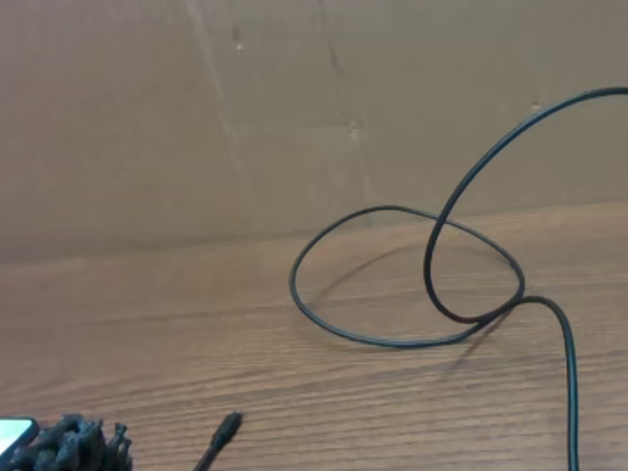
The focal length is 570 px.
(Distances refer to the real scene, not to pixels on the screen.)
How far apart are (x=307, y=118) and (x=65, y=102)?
29.8 cm

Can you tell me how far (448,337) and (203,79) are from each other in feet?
1.31

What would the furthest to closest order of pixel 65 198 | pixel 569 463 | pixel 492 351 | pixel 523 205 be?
pixel 65 198 → pixel 523 205 → pixel 492 351 → pixel 569 463

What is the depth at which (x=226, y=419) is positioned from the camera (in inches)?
15.71

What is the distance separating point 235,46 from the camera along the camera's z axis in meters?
0.62

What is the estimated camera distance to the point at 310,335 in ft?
1.56

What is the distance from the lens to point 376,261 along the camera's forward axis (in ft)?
1.87

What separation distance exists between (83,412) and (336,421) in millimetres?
210

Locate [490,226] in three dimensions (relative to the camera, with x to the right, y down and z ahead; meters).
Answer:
(0.186, -0.009, 0.576)

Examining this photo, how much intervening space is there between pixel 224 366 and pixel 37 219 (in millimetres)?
477

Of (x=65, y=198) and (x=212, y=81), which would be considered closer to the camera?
(x=212, y=81)

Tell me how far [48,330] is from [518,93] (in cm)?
53.0

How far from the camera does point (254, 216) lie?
704 mm

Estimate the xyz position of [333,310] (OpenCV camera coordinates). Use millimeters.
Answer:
(19, 67, 505)

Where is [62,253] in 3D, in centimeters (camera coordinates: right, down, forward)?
(-33.6, 2.5, 83.5)

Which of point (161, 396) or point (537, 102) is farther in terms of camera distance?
point (537, 102)

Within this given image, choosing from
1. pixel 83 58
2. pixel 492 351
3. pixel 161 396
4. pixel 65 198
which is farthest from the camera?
pixel 65 198

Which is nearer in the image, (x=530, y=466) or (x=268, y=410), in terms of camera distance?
(x=530, y=466)

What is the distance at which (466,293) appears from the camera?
0.47 m

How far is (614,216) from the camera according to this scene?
526 millimetres

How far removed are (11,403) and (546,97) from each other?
1.800ft

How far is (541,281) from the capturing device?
0.46 metres

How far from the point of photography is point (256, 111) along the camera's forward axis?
64.3 cm
